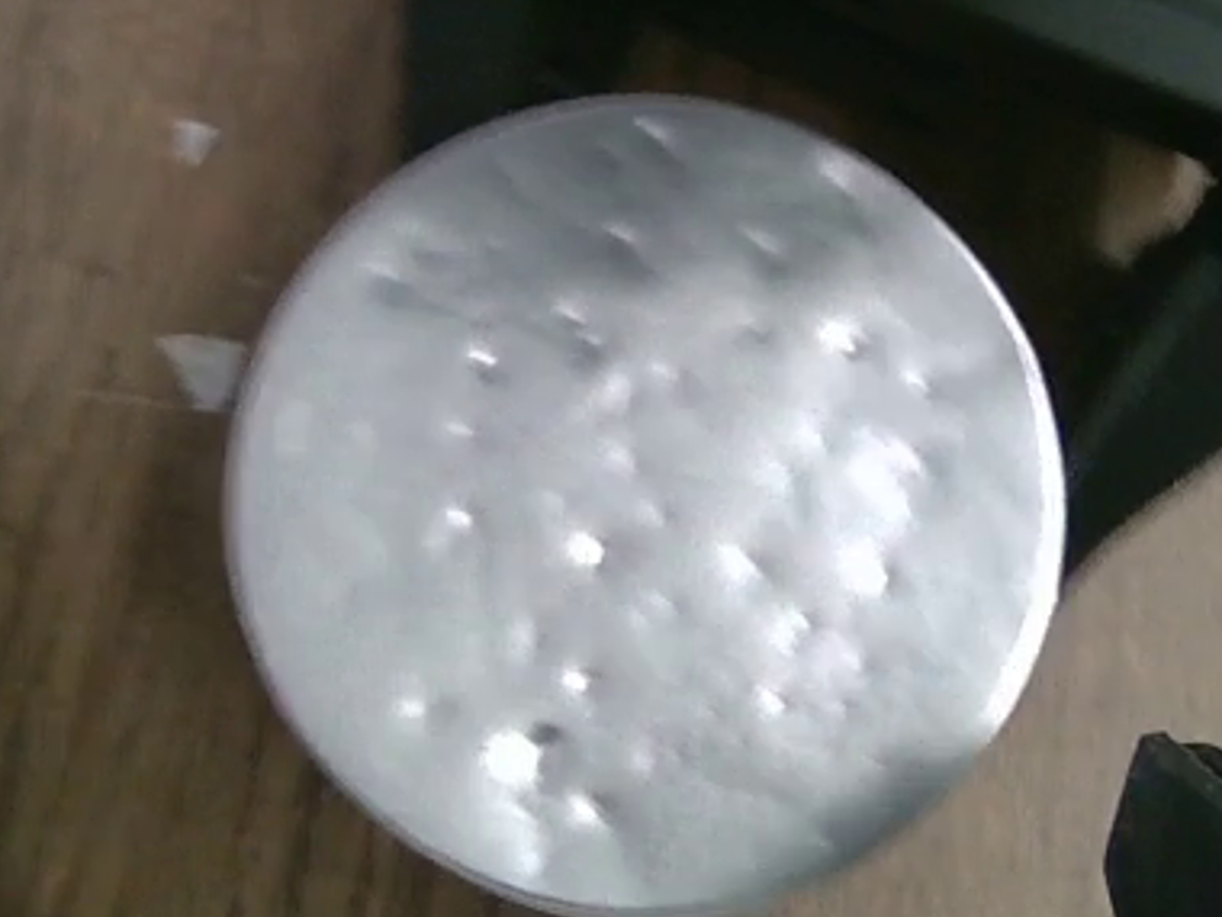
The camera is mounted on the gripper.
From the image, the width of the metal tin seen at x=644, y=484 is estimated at eight centimetres.
